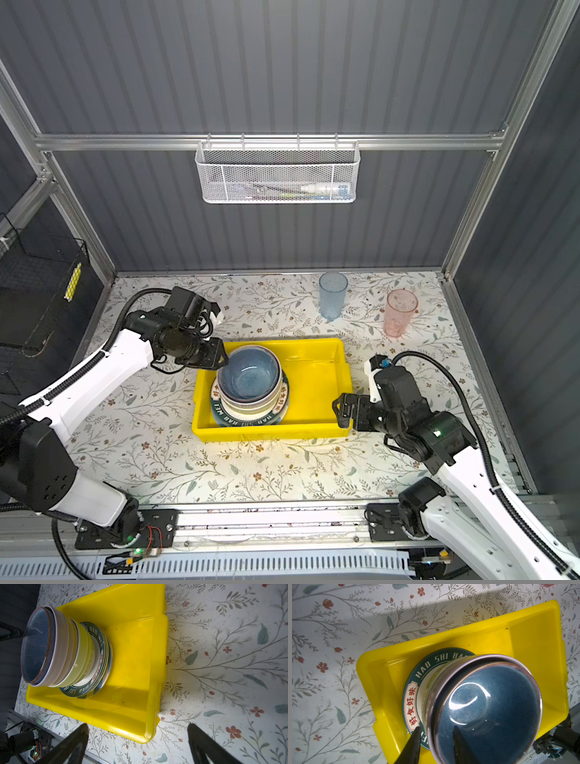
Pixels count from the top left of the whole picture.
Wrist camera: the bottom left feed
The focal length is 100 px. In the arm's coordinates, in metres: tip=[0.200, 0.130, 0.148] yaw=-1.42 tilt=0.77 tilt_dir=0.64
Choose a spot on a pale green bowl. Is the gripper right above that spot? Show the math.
Pale green bowl: pixel (81, 654)
Going straight down, the gripper lands at: (151, 719)
Offset right in the image ≈ -0.144 m
Offset up in the image ≈ 0.105 m
Image right, in the arm's axes = (cos(yaw), sin(yaw)) = (cos(-1.42), sin(-1.42)) = (0.150, -0.989)
Image up, in the arm's axes = (-sin(yaw), cos(yaw)) = (0.989, 0.150)
Move = offset right · image right + offset up · image up = -0.144 · (0.150, -0.989) + 0.105 · (0.989, 0.150) = (0.082, 0.158) m
New position = tip + move = (0.200, 0.130) + (0.082, 0.158) = (0.282, 0.288) m
Length of the move = √(0.082² + 0.158²) = 0.178 m
Lined up (within 0.02 m)? 0.178 ≥ 0.02, so no
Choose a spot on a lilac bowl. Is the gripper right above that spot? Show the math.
Lilac bowl: pixel (62, 646)
Going straight down, the gripper lands at: (151, 719)
Offset right in the image ≈ -0.144 m
Offset up in the image ≈ 0.106 m
Image right, in the arm's axes = (cos(yaw), sin(yaw)) = (cos(-1.42), sin(-1.42)) = (0.150, -0.989)
Image up, in the arm's axes = (-sin(yaw), cos(yaw)) = (0.989, 0.150)
Move = offset right · image right + offset up · image up = -0.144 · (0.150, -0.989) + 0.106 · (0.989, 0.150) = (0.083, 0.158) m
New position = tip + move = (0.200, 0.130) + (0.083, 0.158) = (0.283, 0.288) m
Length of the move = √(0.083² + 0.158²) = 0.178 m
Lined up (within 0.02 m)? 0.178 ≥ 0.02, so no
